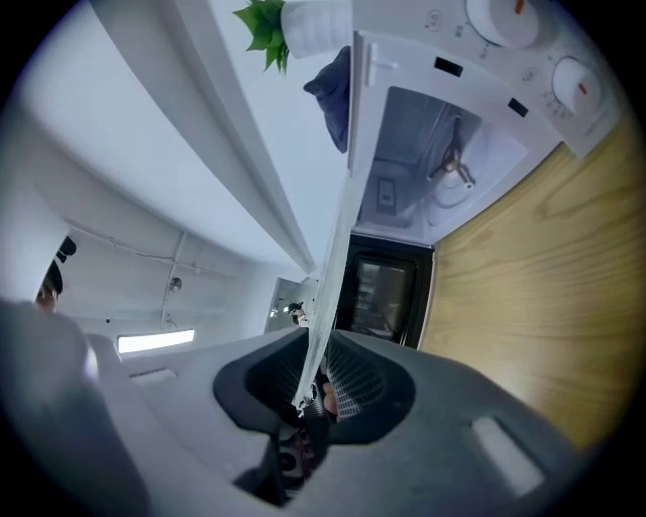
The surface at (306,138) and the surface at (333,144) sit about 9.6 centimetres from each other.
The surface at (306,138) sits 44.8 centimetres from the camera.
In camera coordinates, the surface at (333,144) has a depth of 45.9 centimetres.
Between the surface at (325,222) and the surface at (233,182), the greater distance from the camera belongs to the surface at (325,222).
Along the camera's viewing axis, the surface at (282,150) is 51.3 centimetres out.
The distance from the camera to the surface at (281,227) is 104.0 centimetres.
